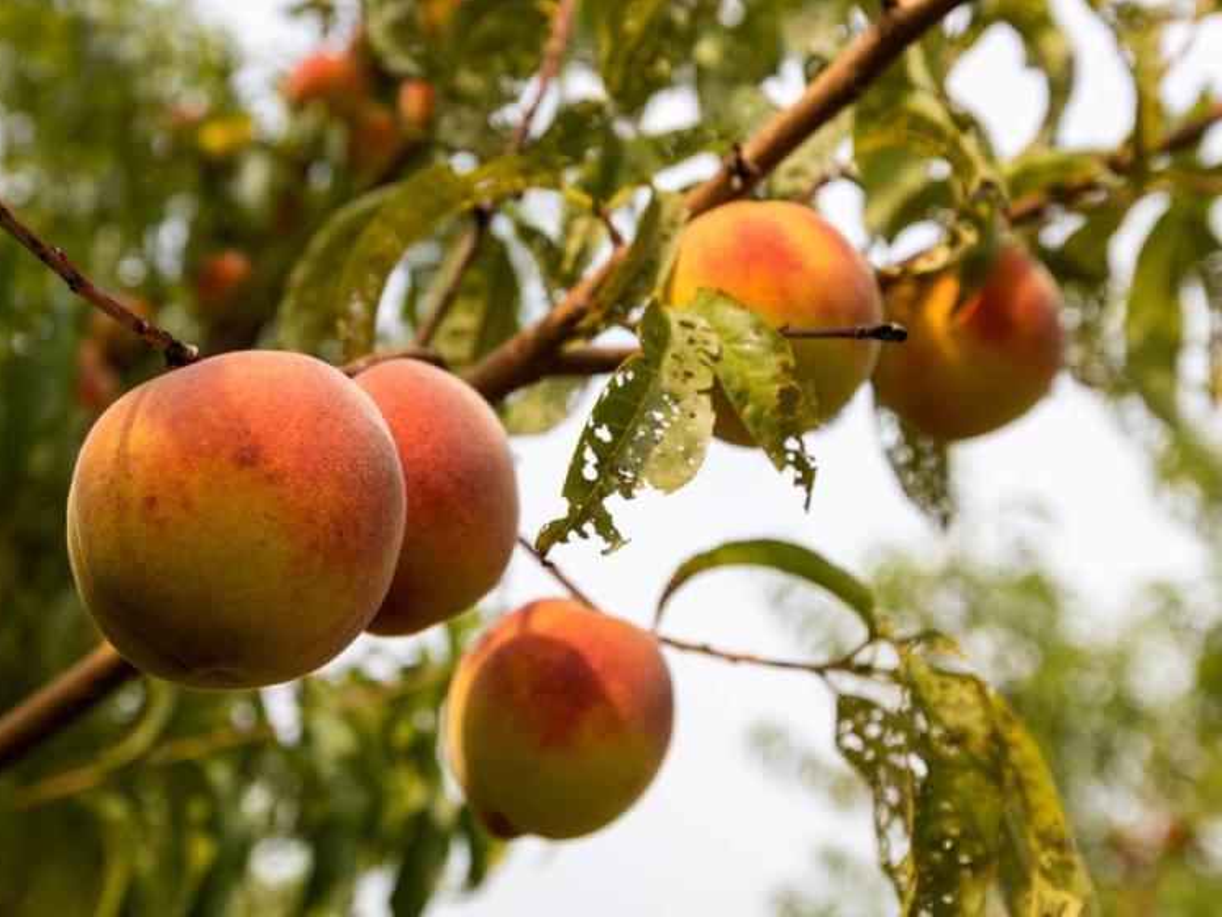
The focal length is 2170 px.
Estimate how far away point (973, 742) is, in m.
0.575
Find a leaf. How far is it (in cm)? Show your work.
Position in the image: (643, 425)
Edge pixels: (545, 550), (702, 323)
Size in the image = √((702 − 545)² + (550 − 323)²) = 276 px
Physical size ≈ 6.2 cm
Depth = focal length × physical size ÷ size in the image = 2170 × 6.2 ÷ 276 = 48.7 cm
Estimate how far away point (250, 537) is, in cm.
46.6
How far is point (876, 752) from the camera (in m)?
0.593
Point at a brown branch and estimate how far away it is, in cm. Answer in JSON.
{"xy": [20, 228], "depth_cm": 45.8}
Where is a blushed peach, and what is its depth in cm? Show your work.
Position in the image: (235, 519)
Edge pixels: (113, 643), (363, 394)
Size in the image = √((363 − 113)² + (643 − 394)²) = 353 px
Physical size ≈ 7.7 cm
Depth = focal length × physical size ÷ size in the image = 2170 × 7.7 ÷ 353 = 47.3 cm
